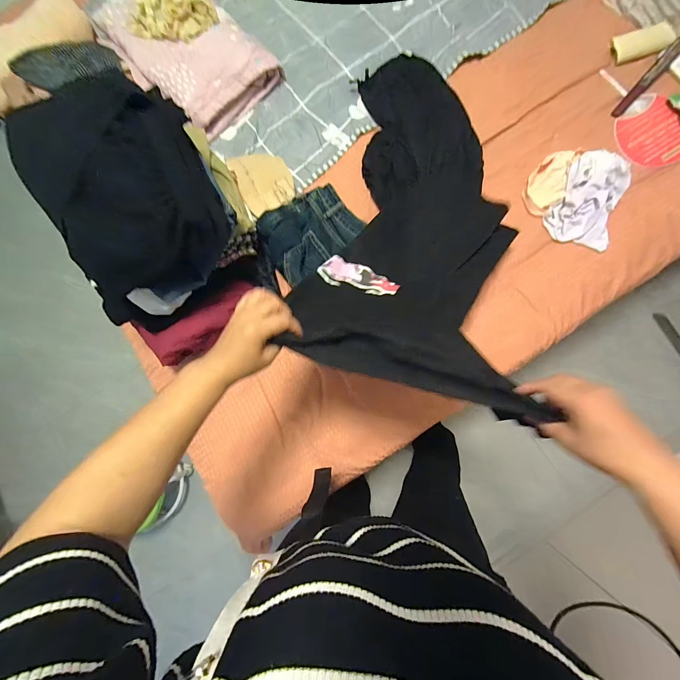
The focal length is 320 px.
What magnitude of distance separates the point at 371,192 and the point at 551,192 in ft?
1.495

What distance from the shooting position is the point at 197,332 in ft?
2.382

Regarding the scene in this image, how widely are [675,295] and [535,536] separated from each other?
1097 mm

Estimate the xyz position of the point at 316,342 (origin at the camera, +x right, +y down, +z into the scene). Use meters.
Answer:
(-0.031, 0.003, 0.407)

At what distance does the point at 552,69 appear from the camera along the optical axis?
906 millimetres

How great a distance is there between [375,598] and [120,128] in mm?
634

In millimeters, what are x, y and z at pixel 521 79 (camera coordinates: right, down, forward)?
(526, -754, 902)

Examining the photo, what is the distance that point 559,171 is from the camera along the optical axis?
2.614ft

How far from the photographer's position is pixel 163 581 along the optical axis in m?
1.221

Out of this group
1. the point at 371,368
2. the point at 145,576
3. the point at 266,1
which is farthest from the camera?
the point at 145,576

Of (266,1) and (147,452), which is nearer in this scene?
(147,452)

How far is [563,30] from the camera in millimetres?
916

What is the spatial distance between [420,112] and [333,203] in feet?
1.314

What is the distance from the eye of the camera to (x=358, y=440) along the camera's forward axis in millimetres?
744

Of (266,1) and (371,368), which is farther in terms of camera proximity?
(266,1)

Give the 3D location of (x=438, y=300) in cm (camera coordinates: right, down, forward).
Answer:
(17.5, -6.9, 55.7)

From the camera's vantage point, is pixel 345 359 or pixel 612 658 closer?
pixel 345 359

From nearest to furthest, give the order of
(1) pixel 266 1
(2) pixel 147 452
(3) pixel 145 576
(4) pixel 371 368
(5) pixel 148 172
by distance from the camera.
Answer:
(2) pixel 147 452 < (4) pixel 371 368 < (5) pixel 148 172 < (1) pixel 266 1 < (3) pixel 145 576

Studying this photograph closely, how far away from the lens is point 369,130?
862 mm

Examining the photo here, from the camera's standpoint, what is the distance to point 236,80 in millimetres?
841

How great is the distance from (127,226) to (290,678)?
1.957 ft

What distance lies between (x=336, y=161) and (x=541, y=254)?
1.947 ft

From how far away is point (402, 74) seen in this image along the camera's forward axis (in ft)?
2.897
